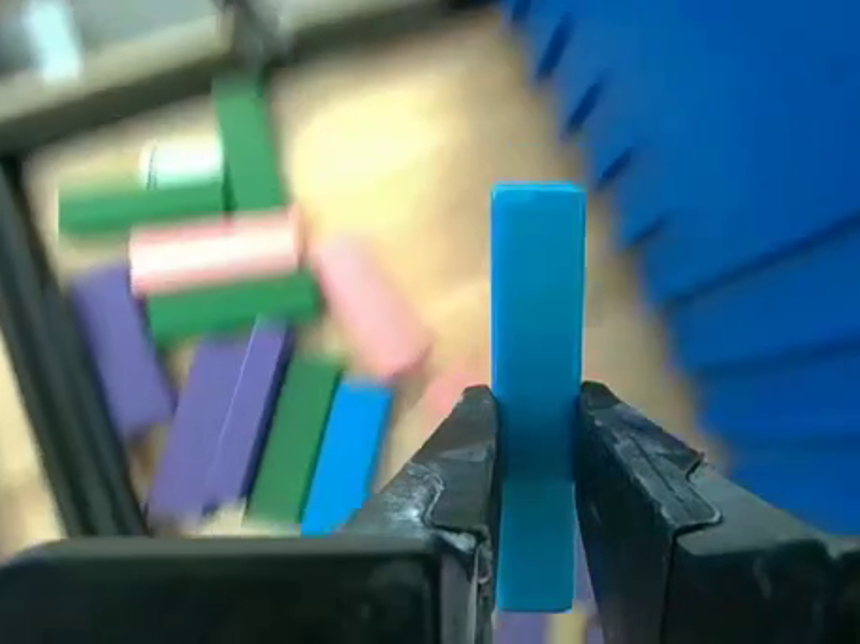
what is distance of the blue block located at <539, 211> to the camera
9.4 cm
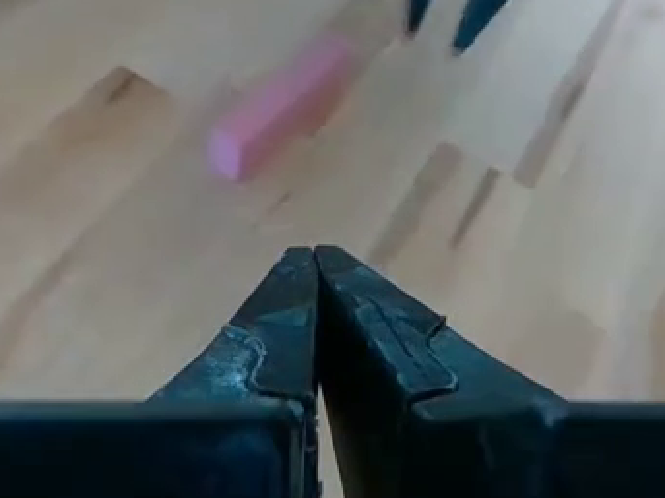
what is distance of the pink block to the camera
26.8 cm
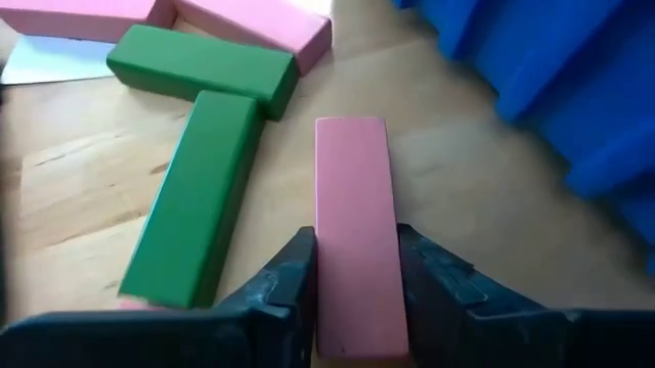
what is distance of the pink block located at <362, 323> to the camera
8.8 cm
